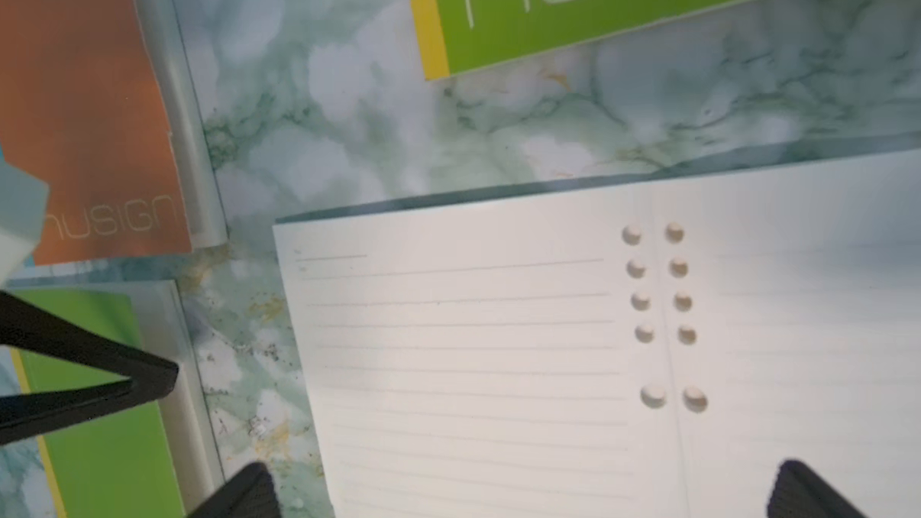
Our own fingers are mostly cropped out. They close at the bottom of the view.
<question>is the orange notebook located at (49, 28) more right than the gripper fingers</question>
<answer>no</answer>
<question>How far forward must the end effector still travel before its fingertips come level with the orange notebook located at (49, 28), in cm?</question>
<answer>16.5 centimeters</answer>
